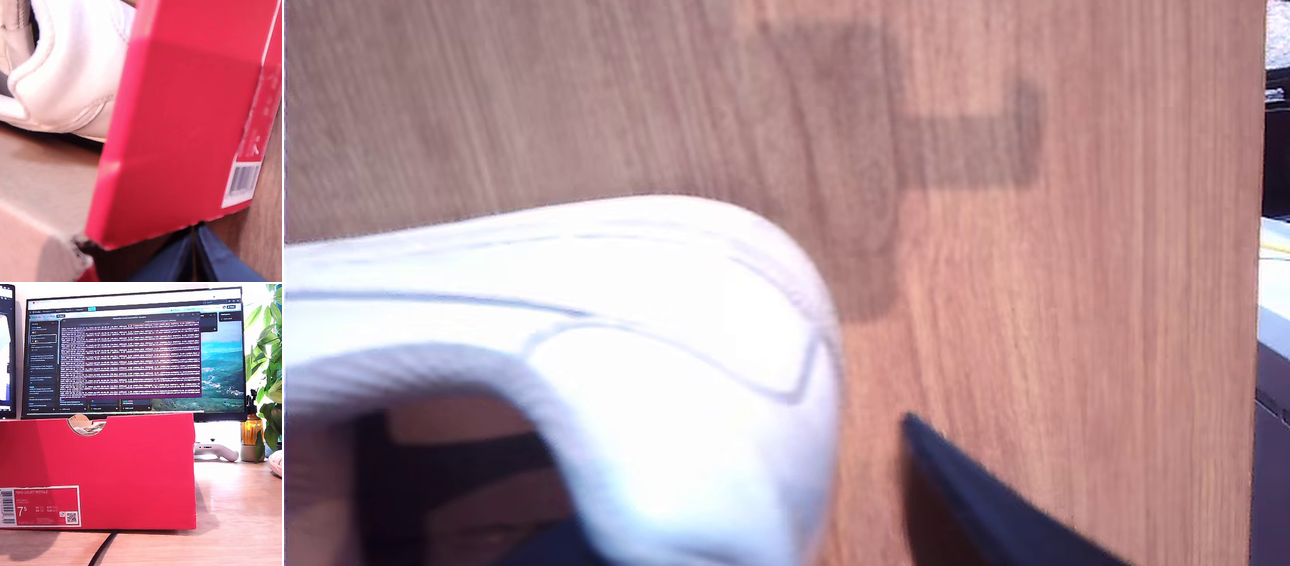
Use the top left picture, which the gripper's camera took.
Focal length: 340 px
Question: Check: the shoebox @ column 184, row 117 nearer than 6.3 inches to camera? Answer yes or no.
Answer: Yes

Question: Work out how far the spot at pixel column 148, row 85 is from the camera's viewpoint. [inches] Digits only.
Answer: 3.0

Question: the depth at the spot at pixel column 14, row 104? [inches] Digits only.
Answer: 6.5

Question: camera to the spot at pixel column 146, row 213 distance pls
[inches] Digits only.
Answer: 3.6

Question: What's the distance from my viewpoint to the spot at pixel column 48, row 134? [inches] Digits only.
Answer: 7.6

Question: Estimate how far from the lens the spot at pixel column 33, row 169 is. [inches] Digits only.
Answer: 5.2

